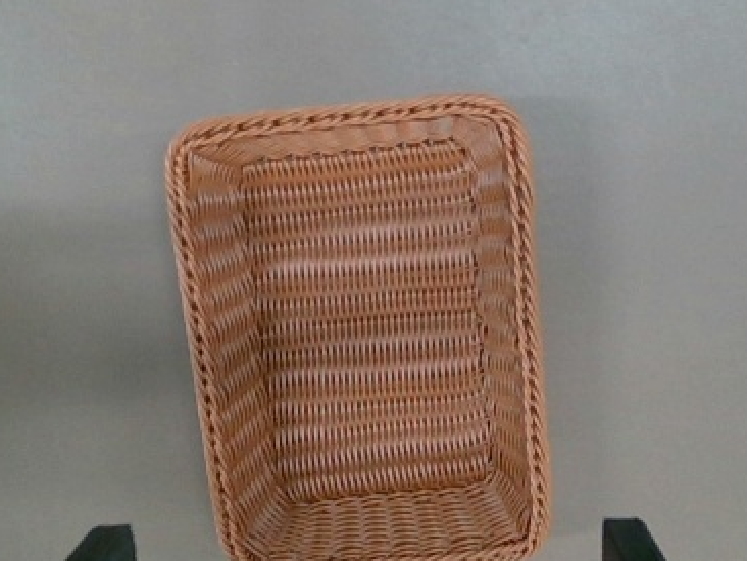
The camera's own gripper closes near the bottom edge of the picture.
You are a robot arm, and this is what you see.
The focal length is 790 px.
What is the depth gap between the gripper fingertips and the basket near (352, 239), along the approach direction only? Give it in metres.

0.431 metres.

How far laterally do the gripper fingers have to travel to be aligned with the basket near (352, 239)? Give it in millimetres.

Left by 38 millimetres.

